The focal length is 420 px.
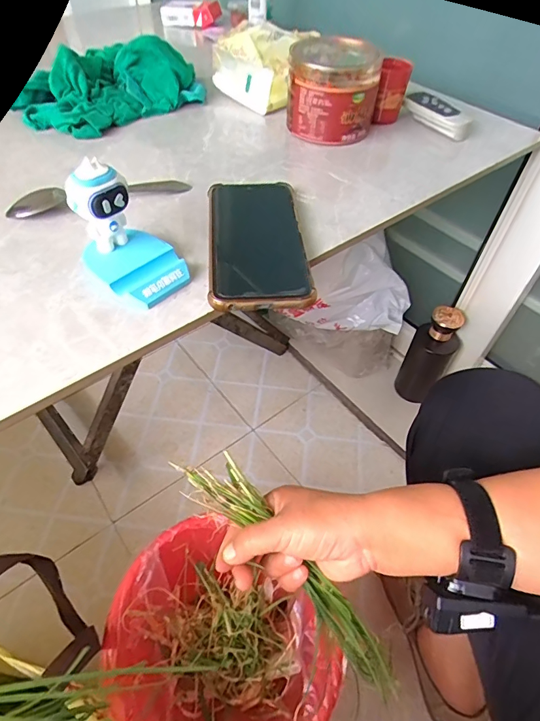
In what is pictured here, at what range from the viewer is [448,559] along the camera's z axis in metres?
0.302

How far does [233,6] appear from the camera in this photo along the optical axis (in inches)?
30.34

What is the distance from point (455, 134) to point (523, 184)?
14.2 centimetres

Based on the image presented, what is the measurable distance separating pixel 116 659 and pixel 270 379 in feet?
1.904

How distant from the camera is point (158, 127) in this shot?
0.491m

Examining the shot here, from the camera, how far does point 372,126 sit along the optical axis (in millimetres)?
518

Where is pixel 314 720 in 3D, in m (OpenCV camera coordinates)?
(0.042, 0.344, 0.402)

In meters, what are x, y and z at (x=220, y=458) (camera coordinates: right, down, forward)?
(-0.092, 0.184, 0.785)

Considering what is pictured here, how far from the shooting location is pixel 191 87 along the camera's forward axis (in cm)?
53.5

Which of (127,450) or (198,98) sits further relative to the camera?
(127,450)

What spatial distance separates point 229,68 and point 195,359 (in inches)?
22.83

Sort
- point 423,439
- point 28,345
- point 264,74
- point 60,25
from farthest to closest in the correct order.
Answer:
point 60,25, point 264,74, point 423,439, point 28,345

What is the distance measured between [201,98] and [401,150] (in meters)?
0.258

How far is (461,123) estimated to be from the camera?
0.491 metres

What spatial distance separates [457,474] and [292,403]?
0.566 meters

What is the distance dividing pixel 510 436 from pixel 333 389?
1.608ft

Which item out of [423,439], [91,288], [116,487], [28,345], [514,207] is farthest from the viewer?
[116,487]

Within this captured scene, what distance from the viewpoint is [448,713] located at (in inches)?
20.45

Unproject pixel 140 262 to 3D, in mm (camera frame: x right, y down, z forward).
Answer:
(-100, -76, 325)

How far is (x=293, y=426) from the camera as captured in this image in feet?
2.796

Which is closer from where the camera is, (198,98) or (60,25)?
(198,98)

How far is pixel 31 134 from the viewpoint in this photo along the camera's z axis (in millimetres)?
480

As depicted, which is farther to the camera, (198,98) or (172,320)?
(198,98)
